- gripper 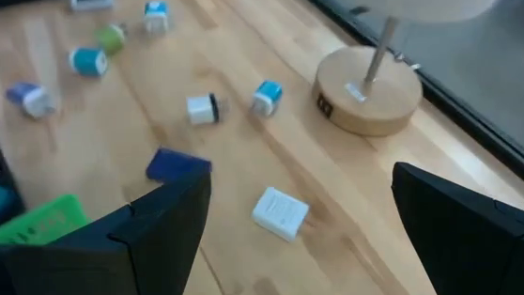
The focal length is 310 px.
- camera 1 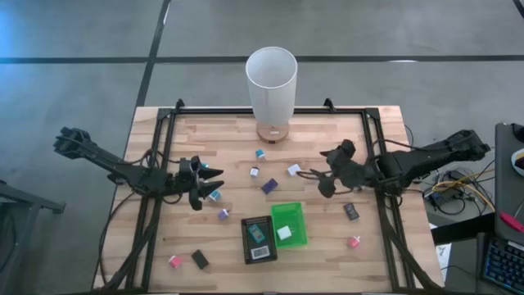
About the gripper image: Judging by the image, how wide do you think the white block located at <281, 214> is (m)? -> 0.046
